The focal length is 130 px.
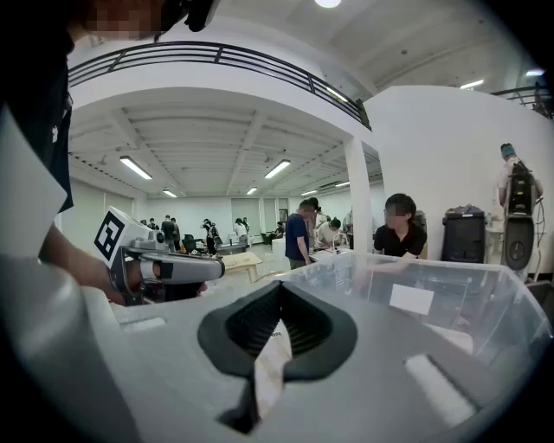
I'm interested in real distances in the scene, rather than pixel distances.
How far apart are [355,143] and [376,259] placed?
2117 mm

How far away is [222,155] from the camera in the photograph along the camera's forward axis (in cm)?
252.7

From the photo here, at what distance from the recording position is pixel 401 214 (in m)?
0.704

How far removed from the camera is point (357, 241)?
189.6 centimetres

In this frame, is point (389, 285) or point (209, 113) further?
point (209, 113)

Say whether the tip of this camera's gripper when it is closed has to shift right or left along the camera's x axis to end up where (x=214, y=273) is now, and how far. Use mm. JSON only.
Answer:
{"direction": "left", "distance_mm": 77}

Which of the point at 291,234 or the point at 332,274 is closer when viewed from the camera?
the point at 332,274

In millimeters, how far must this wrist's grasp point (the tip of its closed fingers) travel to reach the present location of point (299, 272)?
332

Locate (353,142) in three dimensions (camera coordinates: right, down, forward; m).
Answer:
(1.213, -1.245, 1.827)

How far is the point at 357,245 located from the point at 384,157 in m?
1.870

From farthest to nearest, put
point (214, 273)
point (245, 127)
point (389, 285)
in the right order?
1. point (245, 127)
2. point (389, 285)
3. point (214, 273)

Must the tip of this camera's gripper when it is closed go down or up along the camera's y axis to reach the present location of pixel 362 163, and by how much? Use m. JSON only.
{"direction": "up", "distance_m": 0.934}

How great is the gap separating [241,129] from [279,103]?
0.920 meters

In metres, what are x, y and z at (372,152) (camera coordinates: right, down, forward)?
(1.960, -1.374, 2.271)

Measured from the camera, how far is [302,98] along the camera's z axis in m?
1.320

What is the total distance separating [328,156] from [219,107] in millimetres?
2434

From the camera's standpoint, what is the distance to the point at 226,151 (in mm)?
2421

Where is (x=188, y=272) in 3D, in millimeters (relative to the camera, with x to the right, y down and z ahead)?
(-111, 67, 130)

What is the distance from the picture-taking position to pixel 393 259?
380mm

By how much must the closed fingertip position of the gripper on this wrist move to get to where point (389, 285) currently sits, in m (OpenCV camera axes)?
(0.407, 0.201, 0.258)

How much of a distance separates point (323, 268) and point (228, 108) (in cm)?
206.8

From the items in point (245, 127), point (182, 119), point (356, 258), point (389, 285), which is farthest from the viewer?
point (245, 127)

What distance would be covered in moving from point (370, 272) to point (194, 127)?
257.6 centimetres

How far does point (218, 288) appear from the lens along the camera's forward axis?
95.62 inches

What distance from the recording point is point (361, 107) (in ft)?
7.914

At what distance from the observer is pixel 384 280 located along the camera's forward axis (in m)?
0.383

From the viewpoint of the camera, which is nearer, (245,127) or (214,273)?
(214,273)
